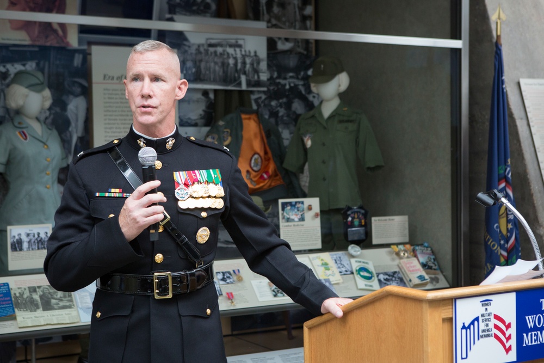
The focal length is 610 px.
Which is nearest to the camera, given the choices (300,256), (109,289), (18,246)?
(109,289)

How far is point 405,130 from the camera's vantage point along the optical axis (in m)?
3.88

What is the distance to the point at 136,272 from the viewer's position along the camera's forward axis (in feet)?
5.10

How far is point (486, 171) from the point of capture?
3787 millimetres

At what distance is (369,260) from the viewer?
3.76m

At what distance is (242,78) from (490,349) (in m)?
2.52

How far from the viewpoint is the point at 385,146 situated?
12.6ft

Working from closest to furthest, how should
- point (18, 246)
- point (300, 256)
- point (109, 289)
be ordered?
point (109, 289) < point (18, 246) < point (300, 256)

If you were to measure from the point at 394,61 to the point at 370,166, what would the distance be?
67cm

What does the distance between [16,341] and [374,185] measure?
2.21 meters

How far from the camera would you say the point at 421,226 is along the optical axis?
12.8 feet

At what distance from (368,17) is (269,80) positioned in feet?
2.43

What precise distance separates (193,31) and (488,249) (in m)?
2.13

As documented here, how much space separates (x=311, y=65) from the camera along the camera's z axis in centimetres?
366

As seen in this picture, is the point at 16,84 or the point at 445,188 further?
the point at 445,188

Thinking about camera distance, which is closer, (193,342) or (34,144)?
(193,342)

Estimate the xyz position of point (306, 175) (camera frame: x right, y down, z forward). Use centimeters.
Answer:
(21, -4, 374)

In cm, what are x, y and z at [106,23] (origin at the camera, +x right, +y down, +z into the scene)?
(-84, -81, 311)

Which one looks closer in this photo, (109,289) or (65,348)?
(109,289)

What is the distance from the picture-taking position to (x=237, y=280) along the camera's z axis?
135 inches

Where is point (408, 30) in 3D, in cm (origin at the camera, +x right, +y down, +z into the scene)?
(85, -95, 383)

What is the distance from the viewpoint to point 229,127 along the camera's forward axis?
3584 millimetres

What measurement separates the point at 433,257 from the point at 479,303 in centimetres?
257
